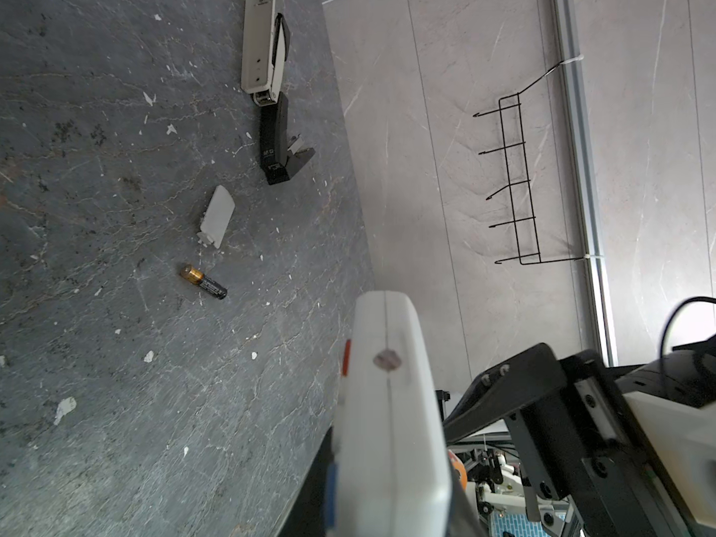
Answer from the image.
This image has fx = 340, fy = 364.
Prompt: Ranking point (629, 178) and point (159, 131) by distance from the camera, which comes out farther?
Response: point (629, 178)

Prompt: Ranking point (17, 203) and point (530, 170) by distance from the camera, which comes out farther?
Response: point (530, 170)

Prompt: From this vantage point, how far off is point (373, 20)? (in cm) A rough figure will do. Don't use digits.
Response: seventy-three centimetres

Prompt: In this picture, how far from the camera is point (494, 212)? (in cm) A rough figure will do. Don't use digits.
Response: seventy-four centimetres

Prompt: Point (579, 254): less than 40 centimetres from camera? Answer yes or no.
Response: no

Prompt: how far away is point (629, 178) from point (579, 254)
(in cm) A rough figure will do. Don't use digits.
Response: seventeen centimetres

Prompt: Could you tell me how far apart point (17, 203) and point (159, 131) really are? (in cm) A rough figure will do. Don't use digits.
Response: eleven centimetres

